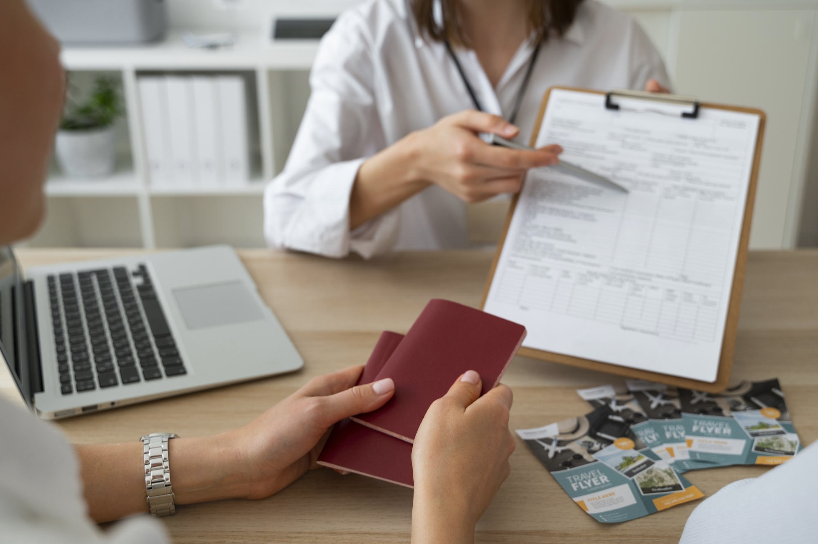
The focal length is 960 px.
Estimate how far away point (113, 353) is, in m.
0.879
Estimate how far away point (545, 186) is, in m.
0.961
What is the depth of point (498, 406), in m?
0.736
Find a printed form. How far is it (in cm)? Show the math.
Location: (628, 238)
Edge pixels: (581, 356), (677, 113)
Size in pixels = √((677 - 581)² + (356 - 113)²) = 261 px
Physical size ≈ 24.9 cm
Distance from the camera = focal length × physical size / size in pixels = 960 × 24.9 / 261 = 91.6 cm
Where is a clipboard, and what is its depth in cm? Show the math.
Location: (740, 253)
Edge pixels: (654, 94), (659, 381)
Size in pixels = √((659 - 654)² + (381 - 94)²) = 287 px
Physical size ≈ 26.3 cm
Distance from the camera = focal length × physical size / size in pixels = 960 × 26.3 / 287 = 88.0 cm
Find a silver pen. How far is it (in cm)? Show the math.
Location: (556, 166)
Edge pixels: (482, 134), (626, 191)
Size in pixels = √((626 - 482)² + (191 - 134)²) = 155 px
Physical size ≈ 15.1 cm
Distance from the camera = focal length × physical size / size in pixels = 960 × 15.1 / 155 = 93.5 cm
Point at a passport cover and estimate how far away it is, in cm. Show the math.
Location: (441, 363)
Edge pixels: (361, 423), (497, 317)
Size in pixels = √((497 - 361)² + (423 - 317)²) = 172 px
Physical size ≈ 14.1 cm
Distance from the camera = focal length × physical size / size in pixels = 960 × 14.1 / 172 = 78.7 cm
